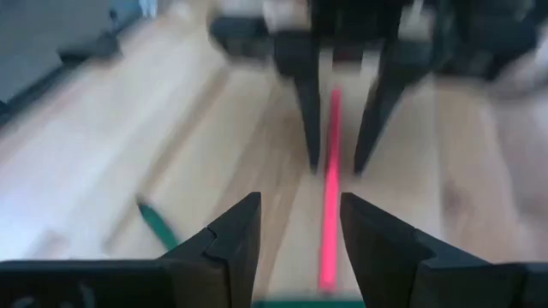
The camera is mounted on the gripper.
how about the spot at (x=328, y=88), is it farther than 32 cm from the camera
no

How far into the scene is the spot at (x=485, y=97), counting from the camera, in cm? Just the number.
23.7

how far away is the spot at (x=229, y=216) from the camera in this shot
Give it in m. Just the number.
0.082

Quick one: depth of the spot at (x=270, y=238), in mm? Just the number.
160

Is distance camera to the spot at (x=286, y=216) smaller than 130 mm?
no

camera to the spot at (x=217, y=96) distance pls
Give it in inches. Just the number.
9.5

